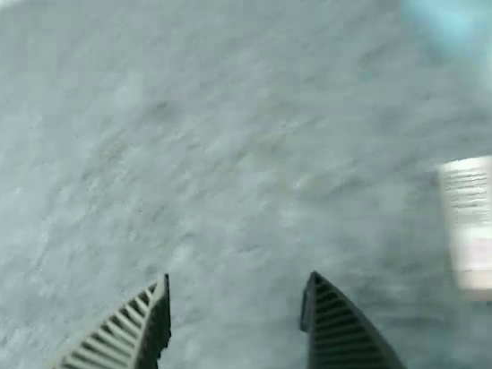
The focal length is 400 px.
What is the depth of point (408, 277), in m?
0.168
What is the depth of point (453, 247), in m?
0.168
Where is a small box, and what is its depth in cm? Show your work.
Location: (470, 181)
Endpoints: (470, 158), (470, 292)
Size in the image = 292 - 158 = 134 px
True size ≈ 5.4 cm
Depth = focal length · true size / size in the image = 400 · 5.4 / 134 = 16.1 cm
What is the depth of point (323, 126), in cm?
20.8
